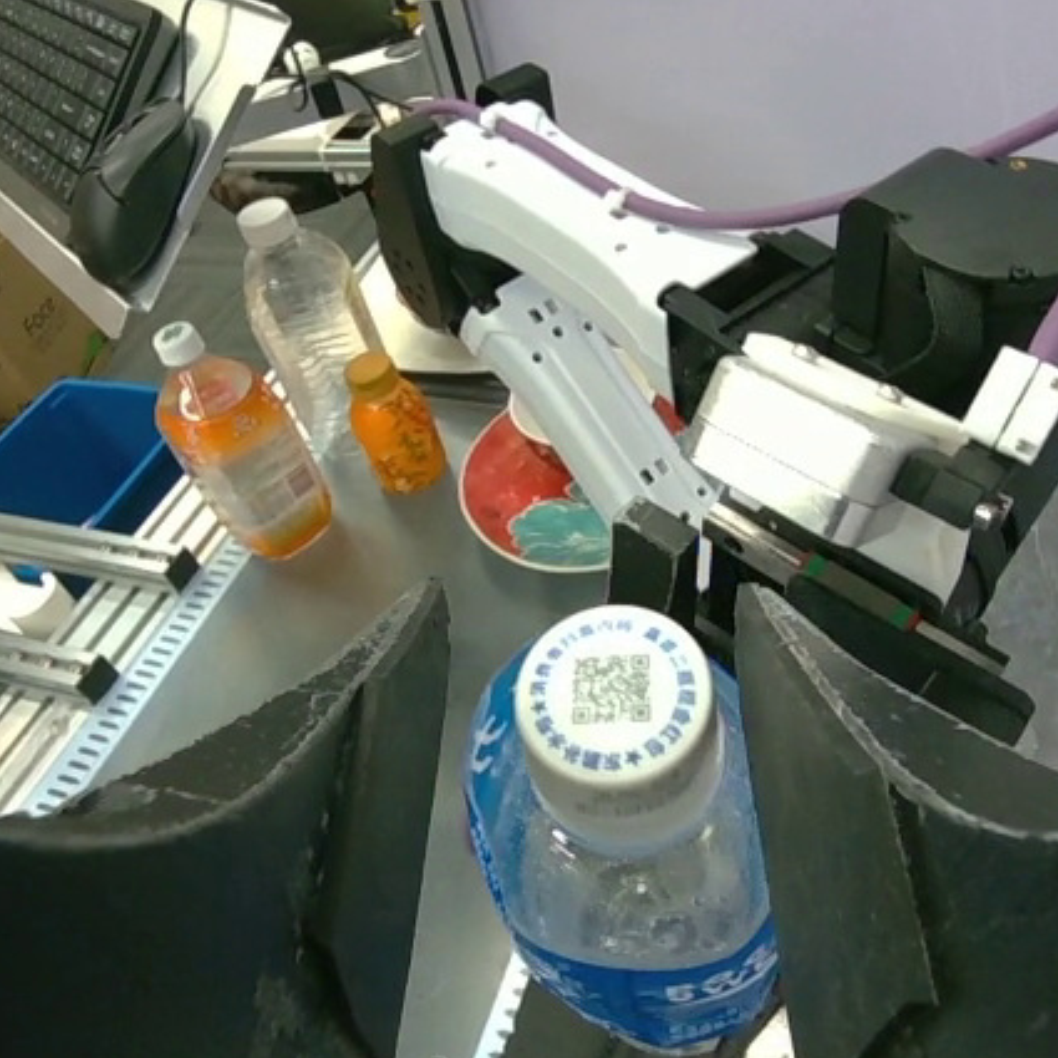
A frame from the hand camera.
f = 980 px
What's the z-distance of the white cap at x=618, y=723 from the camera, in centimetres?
Around 13.4 cm
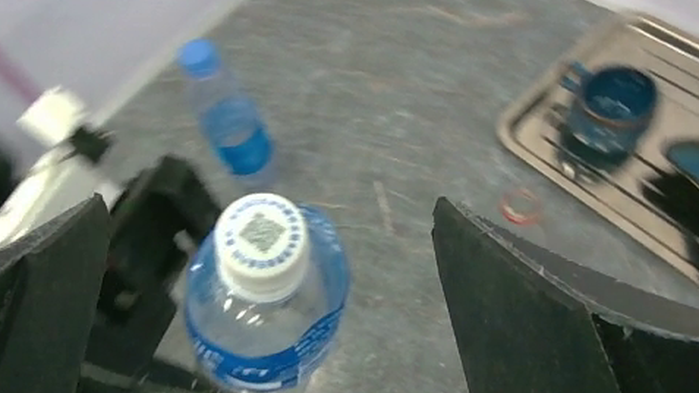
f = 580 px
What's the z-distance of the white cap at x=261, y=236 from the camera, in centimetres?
Around 18.8 cm
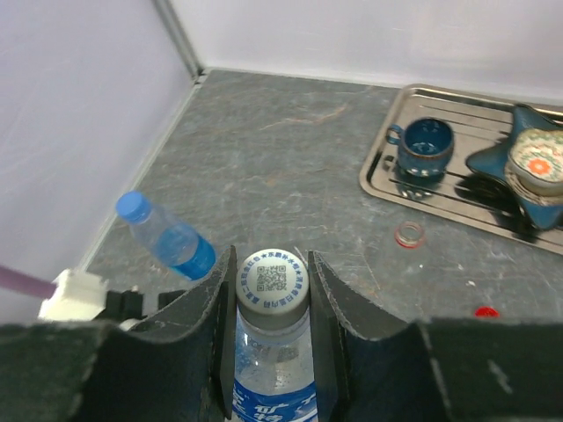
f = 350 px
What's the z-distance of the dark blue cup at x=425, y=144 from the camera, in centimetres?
Around 54.8 cm
